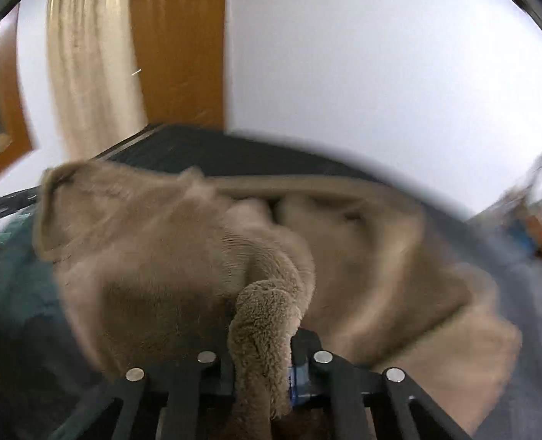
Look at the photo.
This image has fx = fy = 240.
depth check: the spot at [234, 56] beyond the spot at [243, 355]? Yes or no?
Yes.
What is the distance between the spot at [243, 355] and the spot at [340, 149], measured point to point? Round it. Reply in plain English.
Straight-line distance, the spot at [243, 355] to the spot at [340, 149]: 1.6 m.
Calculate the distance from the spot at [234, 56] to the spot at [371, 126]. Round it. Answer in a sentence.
From the spot at [234, 56] to the spot at [371, 126] it is 1.1 m.
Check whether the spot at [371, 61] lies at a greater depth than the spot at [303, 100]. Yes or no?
No.
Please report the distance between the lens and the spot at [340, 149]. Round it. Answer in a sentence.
The distance between the lens and the spot at [340, 149] is 1.5 m.
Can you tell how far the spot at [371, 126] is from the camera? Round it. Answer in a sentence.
In this image, the depth of the spot at [371, 126] is roughly 1.3 m.
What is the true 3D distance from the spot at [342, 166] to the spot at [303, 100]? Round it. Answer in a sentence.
Between the spot at [342, 166] and the spot at [303, 100], the distance is 1.2 m.
